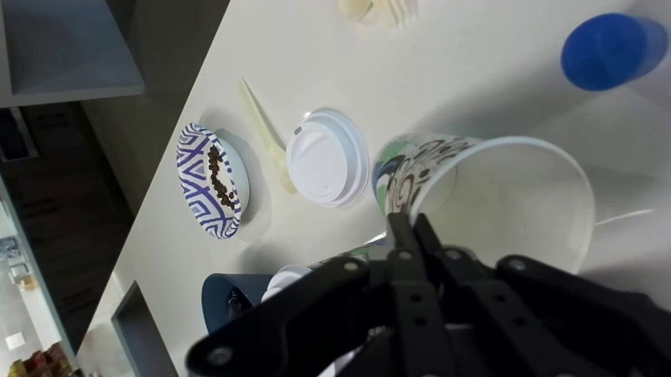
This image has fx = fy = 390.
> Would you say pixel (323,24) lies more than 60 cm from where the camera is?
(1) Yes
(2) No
(2) No
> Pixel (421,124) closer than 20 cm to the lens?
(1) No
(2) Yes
(1) No
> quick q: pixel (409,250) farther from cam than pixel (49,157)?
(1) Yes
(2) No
(2) No
